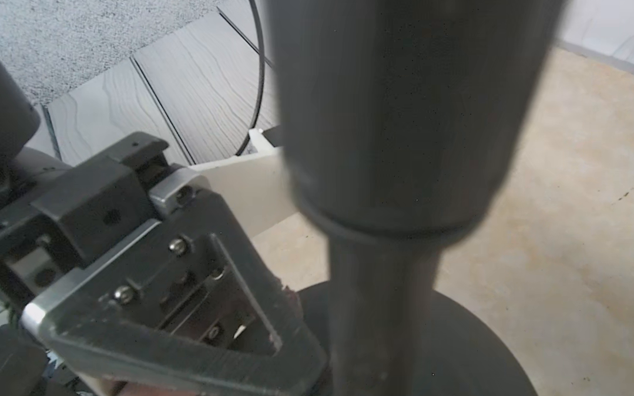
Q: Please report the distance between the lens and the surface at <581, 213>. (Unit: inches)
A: 14.0 inches
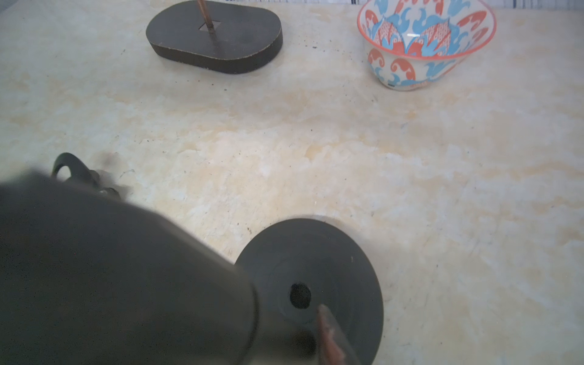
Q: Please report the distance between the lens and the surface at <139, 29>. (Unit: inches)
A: 14.2 inches
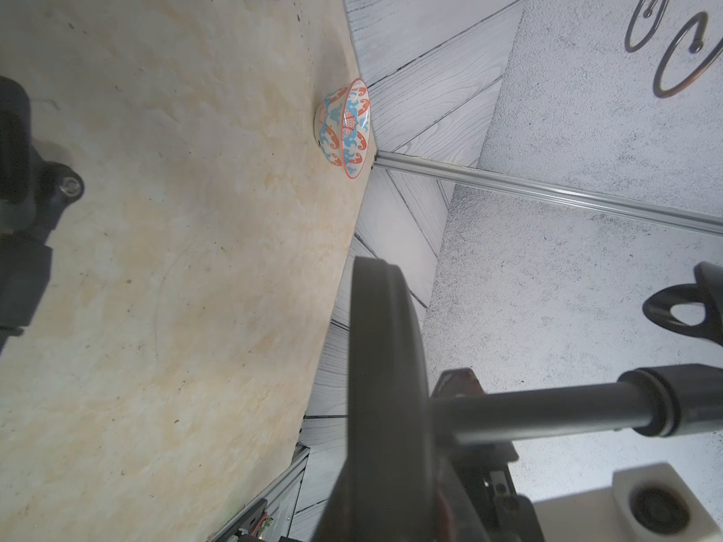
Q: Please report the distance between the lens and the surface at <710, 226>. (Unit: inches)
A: 25.6 inches
